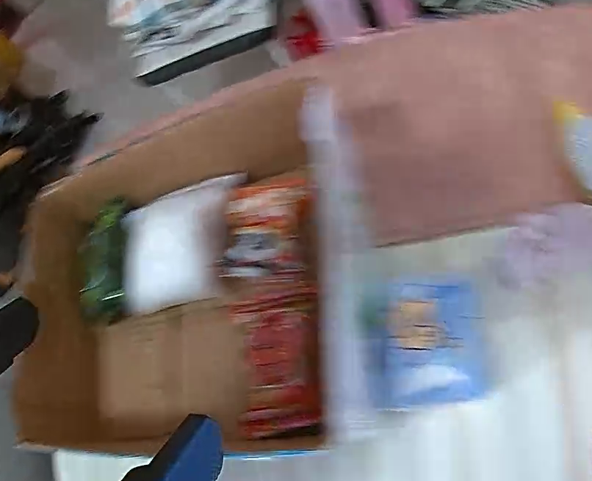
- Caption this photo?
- Packets in and around an open box
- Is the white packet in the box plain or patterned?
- It looks plain
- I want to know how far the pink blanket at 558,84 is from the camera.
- 343 mm
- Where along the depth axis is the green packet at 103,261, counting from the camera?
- 421 mm
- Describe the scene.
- A blurry view from above shows an open cardboard box holding a green packet, a white packet and red and orange packets. A blue packet lies on a pale surface to the right of the box, with a pink cloth or mat behind it. Assorted clutter is visible along the top and left edges.
